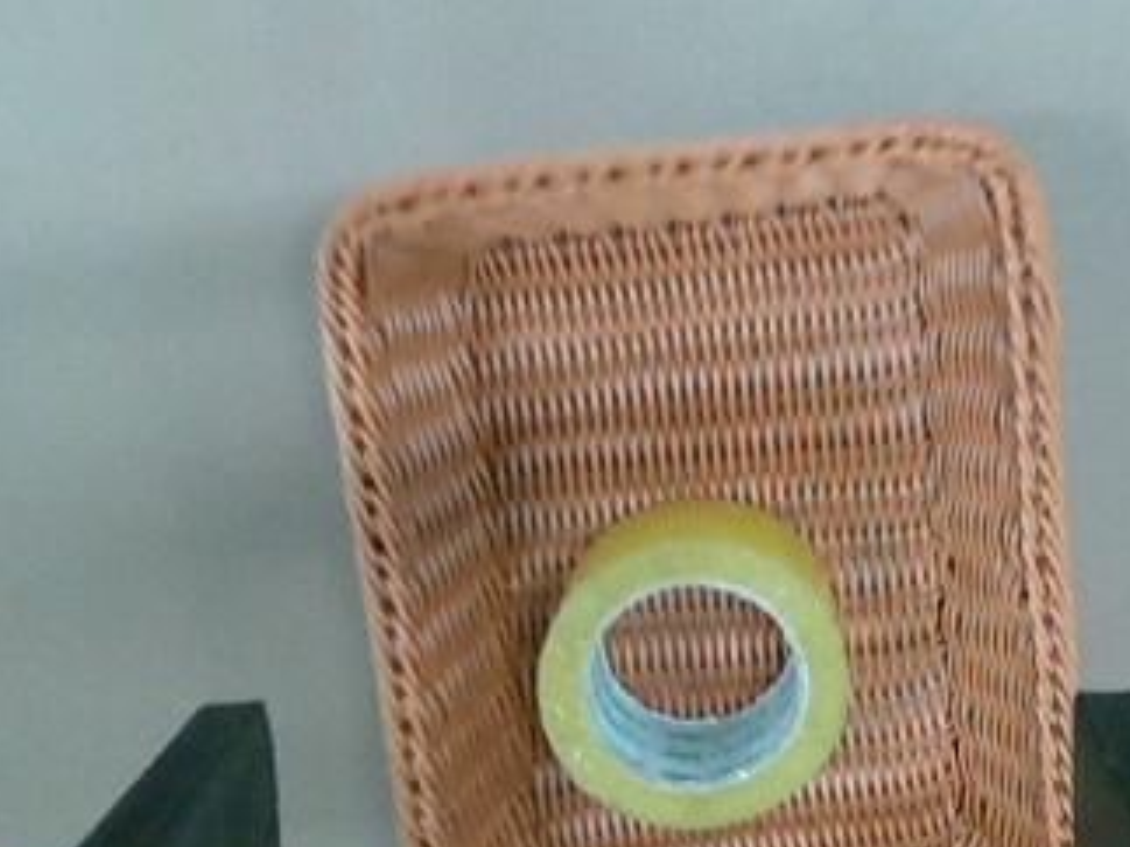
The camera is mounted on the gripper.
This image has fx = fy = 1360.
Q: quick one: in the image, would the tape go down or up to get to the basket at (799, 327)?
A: up
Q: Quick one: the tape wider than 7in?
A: no
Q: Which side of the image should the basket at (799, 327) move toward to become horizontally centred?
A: left
